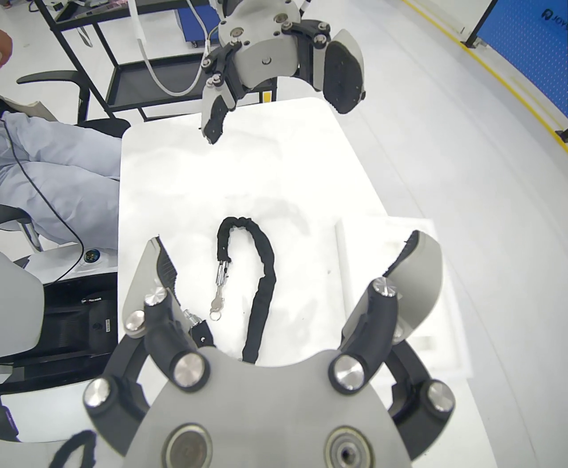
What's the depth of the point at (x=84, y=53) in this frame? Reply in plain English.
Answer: Close to 1852 mm.
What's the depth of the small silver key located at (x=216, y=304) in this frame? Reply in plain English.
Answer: Close to 402 mm.
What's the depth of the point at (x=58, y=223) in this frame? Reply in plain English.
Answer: Close to 545 mm.
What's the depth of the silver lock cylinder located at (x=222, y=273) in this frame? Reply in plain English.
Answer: Close to 423 mm.
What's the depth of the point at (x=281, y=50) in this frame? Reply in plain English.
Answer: Close to 172 mm.
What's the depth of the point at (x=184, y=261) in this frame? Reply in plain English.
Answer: Close to 433 mm.
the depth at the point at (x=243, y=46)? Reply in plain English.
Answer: Maybe 170 mm.
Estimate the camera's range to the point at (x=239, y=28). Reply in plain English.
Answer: I'd say 173 mm.
